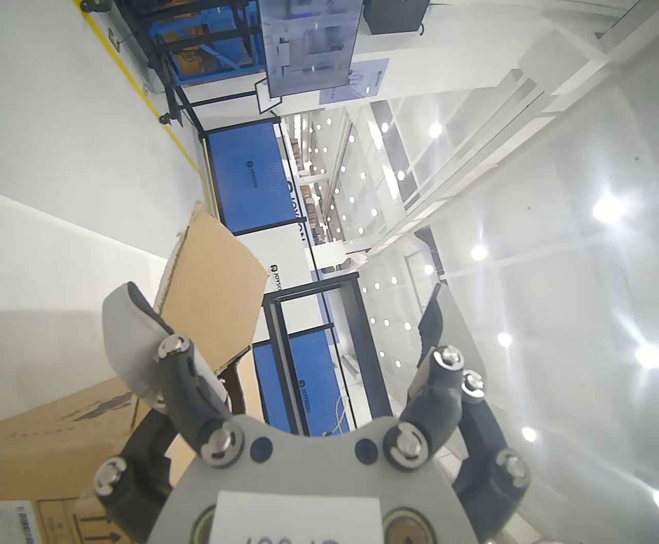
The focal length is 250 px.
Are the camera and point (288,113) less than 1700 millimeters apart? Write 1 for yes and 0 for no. 0
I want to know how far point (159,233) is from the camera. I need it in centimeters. About 177.4 centimeters.
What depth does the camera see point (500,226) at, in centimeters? 387.9 centimeters from the camera.
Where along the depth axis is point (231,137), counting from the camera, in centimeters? It's 332.9 centimeters away.
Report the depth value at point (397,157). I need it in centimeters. Roughly 473.4 centimeters from the viewpoint.
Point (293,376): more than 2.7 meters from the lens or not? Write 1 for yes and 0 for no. 0
